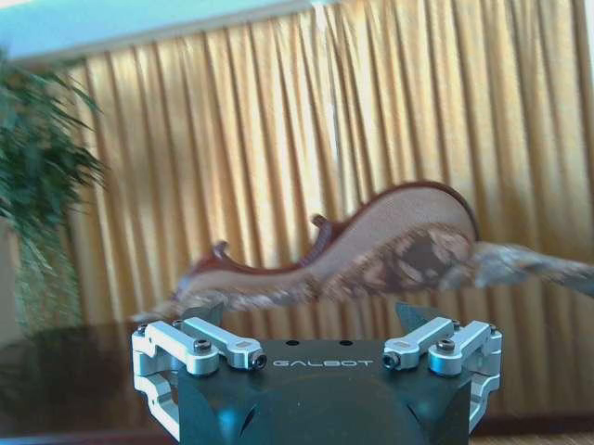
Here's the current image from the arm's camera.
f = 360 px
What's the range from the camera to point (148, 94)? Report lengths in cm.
Point (148, 94) appears at a camera distance of 262.2 centimetres.
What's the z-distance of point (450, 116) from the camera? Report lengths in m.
The depth of point (450, 116) is 2.412 metres.
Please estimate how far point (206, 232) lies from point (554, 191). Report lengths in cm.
Point (206, 232) and point (554, 191) are 237.4 centimetres apart.
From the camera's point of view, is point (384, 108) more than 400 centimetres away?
no
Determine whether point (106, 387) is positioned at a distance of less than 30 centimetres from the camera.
no
